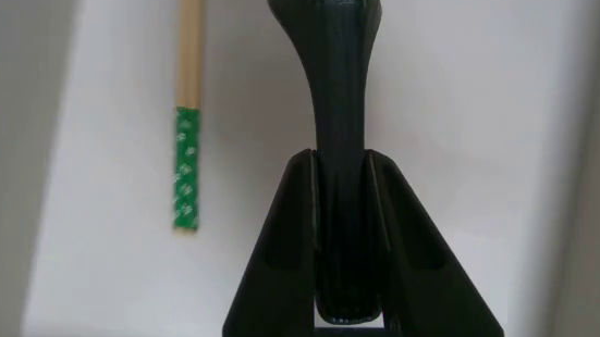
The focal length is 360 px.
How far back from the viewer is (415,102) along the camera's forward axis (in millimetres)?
232

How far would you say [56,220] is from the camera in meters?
0.221

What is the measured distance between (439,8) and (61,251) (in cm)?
28.6

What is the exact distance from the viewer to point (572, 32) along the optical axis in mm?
226

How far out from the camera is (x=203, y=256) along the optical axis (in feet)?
0.763

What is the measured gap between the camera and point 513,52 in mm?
230

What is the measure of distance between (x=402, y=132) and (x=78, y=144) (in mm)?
203

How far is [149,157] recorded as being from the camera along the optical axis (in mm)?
227

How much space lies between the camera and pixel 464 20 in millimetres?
230

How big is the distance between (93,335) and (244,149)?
0.498 feet

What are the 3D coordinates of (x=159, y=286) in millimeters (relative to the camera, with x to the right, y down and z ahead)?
(-90, 76, 231)

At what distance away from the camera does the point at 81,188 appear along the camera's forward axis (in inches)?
8.74

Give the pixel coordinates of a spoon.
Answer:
(340,73)

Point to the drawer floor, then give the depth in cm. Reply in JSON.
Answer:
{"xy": [490, 105], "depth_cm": 23.2}

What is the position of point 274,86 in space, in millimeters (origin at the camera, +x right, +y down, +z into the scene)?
(-16, -53, 230)
